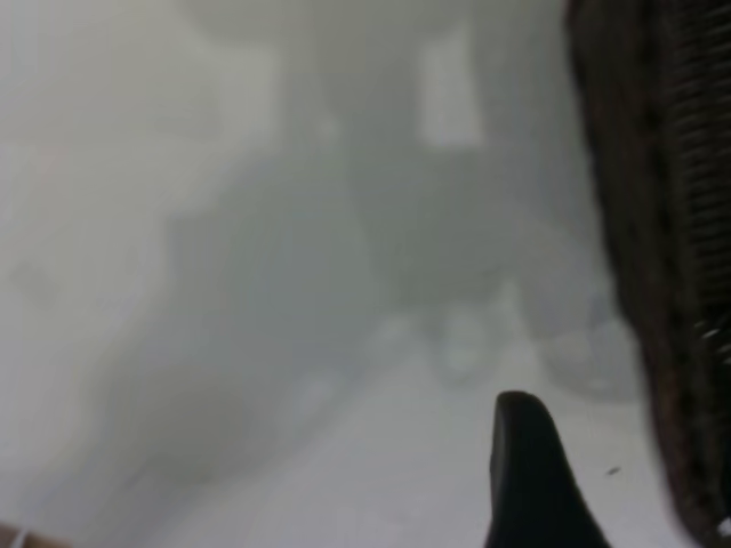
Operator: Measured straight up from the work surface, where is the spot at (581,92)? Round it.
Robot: 0 centimetres
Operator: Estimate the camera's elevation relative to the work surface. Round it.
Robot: 26 centimetres
